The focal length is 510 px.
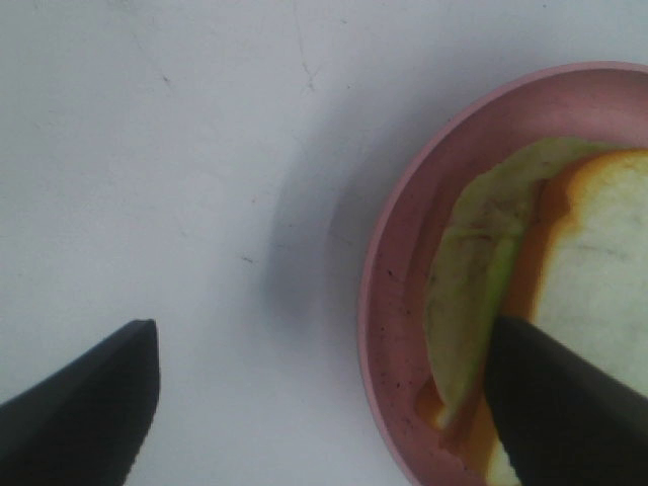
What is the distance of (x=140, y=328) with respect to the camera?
109 mm

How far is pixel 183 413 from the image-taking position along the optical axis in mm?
222

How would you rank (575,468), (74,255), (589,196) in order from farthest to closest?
(74,255) > (589,196) > (575,468)

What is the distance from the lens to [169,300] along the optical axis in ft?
0.71

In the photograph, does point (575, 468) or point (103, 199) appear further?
point (103, 199)

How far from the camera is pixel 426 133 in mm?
229

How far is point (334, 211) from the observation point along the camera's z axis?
0.739 feet

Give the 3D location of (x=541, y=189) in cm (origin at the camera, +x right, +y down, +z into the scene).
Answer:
(8.2, -1.3, 19.3)

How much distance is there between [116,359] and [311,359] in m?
0.14

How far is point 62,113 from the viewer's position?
20.6 cm

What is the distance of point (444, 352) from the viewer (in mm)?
218

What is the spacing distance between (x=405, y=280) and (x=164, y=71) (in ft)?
0.45

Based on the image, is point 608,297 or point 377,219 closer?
point 608,297

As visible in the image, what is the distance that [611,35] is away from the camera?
0.786 feet

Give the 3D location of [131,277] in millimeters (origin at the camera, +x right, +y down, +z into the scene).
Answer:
(-81, 23, 215)

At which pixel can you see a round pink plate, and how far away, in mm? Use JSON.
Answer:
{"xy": [390, 262], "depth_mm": 222}

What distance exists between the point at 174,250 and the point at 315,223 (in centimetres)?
6.2

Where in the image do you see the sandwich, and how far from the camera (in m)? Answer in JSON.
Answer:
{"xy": [598, 253], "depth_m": 0.189}
